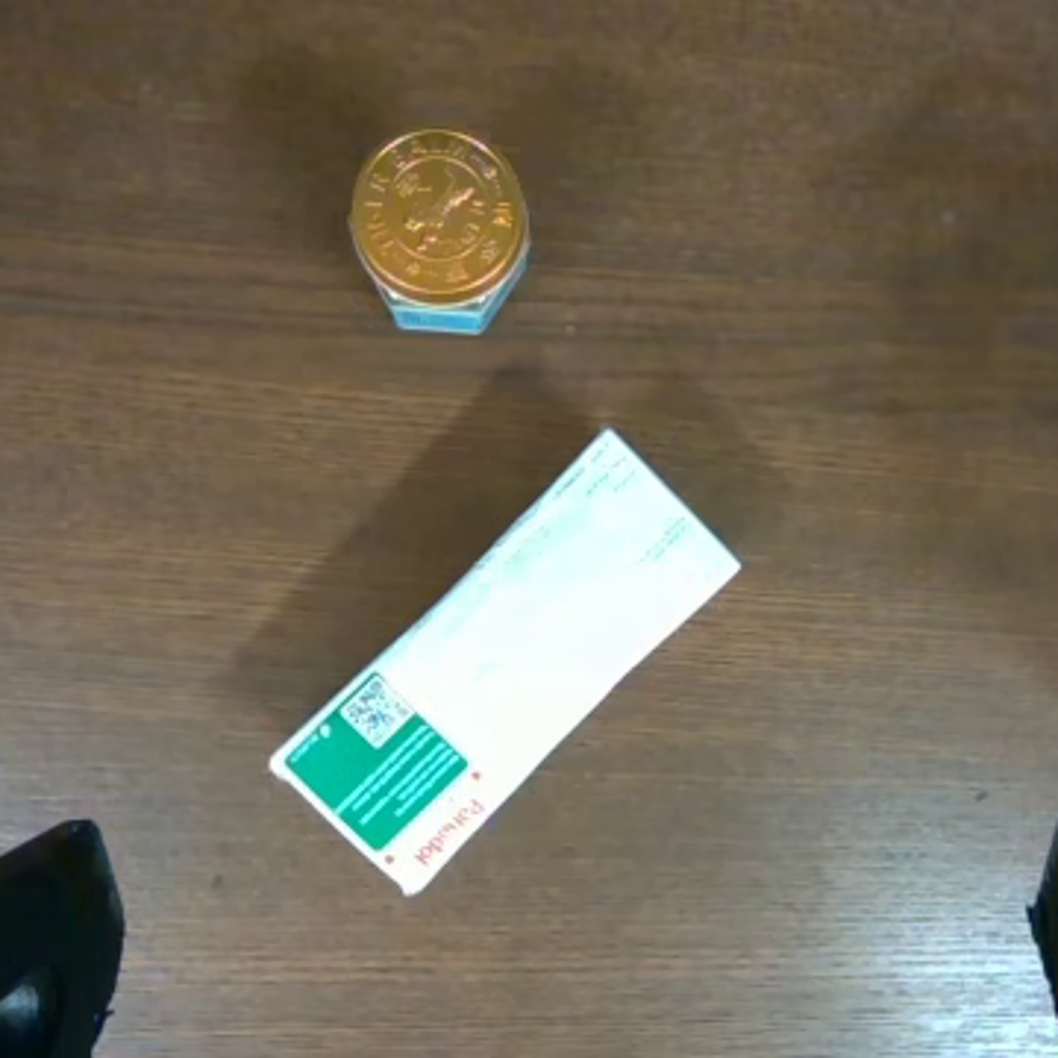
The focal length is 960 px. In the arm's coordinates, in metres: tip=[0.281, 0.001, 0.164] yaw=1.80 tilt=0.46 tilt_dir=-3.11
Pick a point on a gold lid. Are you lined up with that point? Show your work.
Gold lid: pixel (439, 207)
Where the gripper would land: (526, 662)
Error right in the picture ≈ -0.022 m
Error up in the picture ≈ 0.107 m
Picture right, in the arm's axes = (cos(yaw), sin(yaw)) = (cos(1.80), sin(1.80)) = (-0.227, 0.974)
Picture up, in the arm's axes = (-sin(yaw), cos(yaw)) = (-0.974, -0.227)
Move = error right · picture right + error up · picture up = -0.022 · (-0.227, 0.974) + 0.107 · (-0.974, -0.227) = (-0.099, -0.046) m
New position = tip + move = (0.281, 0.001) + (-0.099, -0.046) = (0.182, -0.045) m
Distance to move = √((-0.099)² + (-0.046)²) = 0.109 m
Lined up (within 0.02 m)? 0.109 ≥ 0.02, so no
